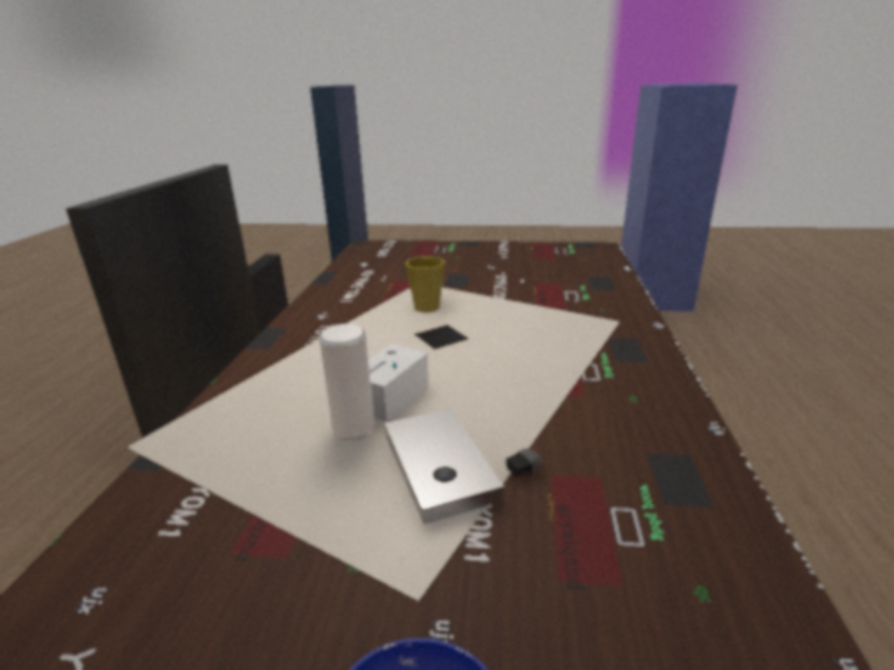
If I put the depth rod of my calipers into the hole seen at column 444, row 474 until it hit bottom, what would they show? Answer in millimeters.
17
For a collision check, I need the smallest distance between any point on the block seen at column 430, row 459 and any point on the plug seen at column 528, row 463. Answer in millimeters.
23
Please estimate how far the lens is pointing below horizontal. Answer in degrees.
26
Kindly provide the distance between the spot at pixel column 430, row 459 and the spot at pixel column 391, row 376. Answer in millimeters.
141
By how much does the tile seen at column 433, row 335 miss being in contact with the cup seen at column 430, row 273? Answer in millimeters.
66
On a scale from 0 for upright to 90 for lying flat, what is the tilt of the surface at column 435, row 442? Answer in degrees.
90
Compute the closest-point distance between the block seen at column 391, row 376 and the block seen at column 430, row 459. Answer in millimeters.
31
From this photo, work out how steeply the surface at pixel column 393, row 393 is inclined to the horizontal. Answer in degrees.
90
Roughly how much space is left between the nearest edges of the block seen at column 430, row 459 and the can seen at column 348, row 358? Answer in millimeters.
19
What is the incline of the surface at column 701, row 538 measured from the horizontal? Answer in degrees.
0
